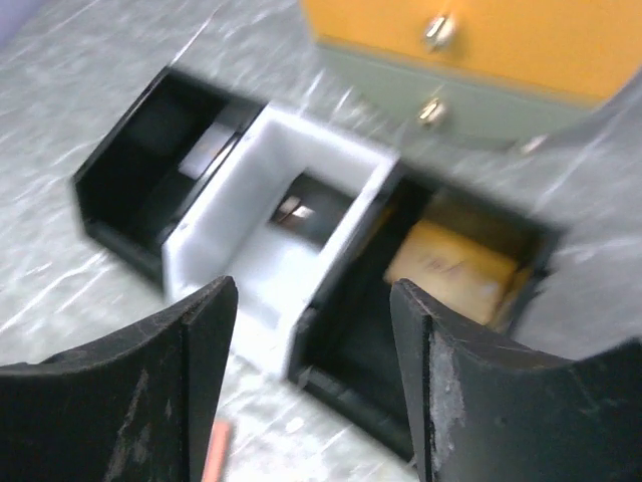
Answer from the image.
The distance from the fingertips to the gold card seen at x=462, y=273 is 20.2cm.
